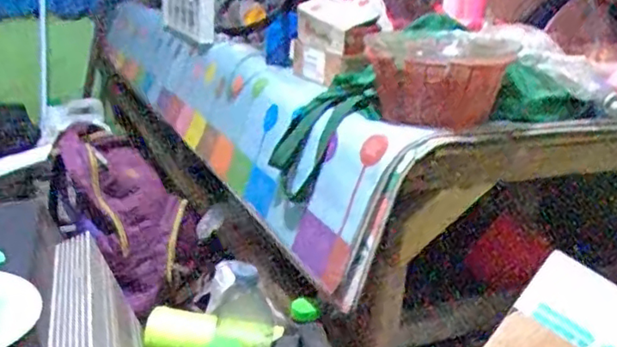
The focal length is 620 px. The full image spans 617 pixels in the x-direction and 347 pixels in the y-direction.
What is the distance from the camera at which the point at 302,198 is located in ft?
2.978

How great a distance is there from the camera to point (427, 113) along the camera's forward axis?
0.822 meters

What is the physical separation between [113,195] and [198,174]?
0.188 metres

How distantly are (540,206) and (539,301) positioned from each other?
0.187 meters

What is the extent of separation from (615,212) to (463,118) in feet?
1.106

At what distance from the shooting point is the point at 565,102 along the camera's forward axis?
87.9 centimetres

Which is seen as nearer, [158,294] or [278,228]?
[278,228]

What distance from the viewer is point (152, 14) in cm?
175.7

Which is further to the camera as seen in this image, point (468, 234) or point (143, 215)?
point (143, 215)

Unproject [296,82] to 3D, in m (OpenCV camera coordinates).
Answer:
(-0.021, -0.169, 1.147)

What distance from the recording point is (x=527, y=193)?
90.3 centimetres

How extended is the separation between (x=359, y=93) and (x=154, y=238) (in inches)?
21.22

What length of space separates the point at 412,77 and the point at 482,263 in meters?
0.324

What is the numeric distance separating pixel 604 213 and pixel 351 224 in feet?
1.414

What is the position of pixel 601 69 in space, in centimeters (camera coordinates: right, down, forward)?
(42.1, -15.0, 89.3)

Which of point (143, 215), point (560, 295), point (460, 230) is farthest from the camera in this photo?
point (143, 215)

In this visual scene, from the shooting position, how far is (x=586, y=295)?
80.5 centimetres

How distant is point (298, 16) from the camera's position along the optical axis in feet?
3.546

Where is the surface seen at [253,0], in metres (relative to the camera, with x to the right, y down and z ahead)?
(-0.126, -0.401, 1.440)

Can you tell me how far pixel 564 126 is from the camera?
0.867 m

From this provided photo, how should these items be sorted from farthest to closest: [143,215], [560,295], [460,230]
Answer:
[143,215], [460,230], [560,295]

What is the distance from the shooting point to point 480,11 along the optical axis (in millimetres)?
1245

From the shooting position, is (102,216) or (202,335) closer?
(202,335)
